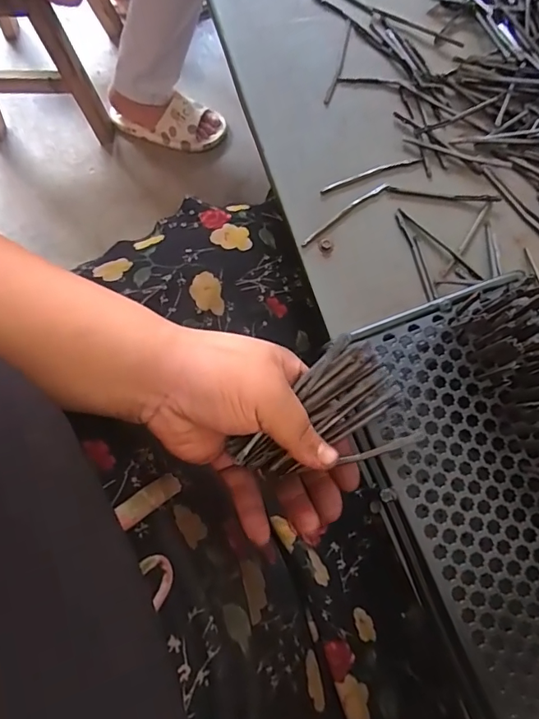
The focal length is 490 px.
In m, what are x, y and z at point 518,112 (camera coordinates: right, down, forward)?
(0.229, -0.228, 0.450)

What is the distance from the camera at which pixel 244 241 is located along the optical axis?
1.560ft

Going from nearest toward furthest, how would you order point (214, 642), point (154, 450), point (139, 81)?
1. point (214, 642)
2. point (154, 450)
3. point (139, 81)

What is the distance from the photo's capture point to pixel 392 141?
44.9cm

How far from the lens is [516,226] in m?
0.43

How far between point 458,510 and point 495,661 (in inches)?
3.14

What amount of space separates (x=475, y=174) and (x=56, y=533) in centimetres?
43.3

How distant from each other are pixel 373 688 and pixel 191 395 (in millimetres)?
293

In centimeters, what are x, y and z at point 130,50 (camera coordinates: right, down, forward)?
(-26.0, -57.6, 90.9)

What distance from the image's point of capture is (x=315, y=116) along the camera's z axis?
460mm

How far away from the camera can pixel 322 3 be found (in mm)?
487

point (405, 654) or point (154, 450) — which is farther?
point (405, 654)

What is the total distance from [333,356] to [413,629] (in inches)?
10.87

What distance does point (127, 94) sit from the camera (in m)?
0.96

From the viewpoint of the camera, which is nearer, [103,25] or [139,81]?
[139,81]

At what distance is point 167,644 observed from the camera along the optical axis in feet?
0.85

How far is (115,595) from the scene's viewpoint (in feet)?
0.83

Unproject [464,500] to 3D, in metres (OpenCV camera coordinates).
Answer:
(0.115, 0.083, 0.287)

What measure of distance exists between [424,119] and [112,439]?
39.7cm

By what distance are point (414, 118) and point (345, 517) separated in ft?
1.21

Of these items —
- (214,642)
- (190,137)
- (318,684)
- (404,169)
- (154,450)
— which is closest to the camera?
(214,642)

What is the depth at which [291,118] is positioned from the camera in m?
0.46
